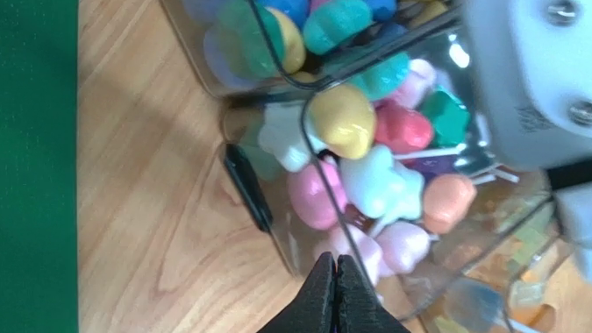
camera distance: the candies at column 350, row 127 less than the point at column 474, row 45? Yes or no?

no

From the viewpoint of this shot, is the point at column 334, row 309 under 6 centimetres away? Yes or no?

no

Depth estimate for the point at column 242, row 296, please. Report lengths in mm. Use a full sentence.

From where the picture was taken, the point at column 242, row 296 is about 215 millimetres away.

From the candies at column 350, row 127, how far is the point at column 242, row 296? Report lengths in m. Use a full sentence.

Taking depth into account, the candies at column 350, row 127 and the point at column 242, row 296 are 0.082 metres apart.

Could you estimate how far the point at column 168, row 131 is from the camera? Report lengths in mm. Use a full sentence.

Relative to the camera, the point at column 168, row 131 sits at a depth of 199 millimetres.

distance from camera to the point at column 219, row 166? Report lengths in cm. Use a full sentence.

The z-distance from the camera to the point at column 219, row 166 is 20.9 centimetres.

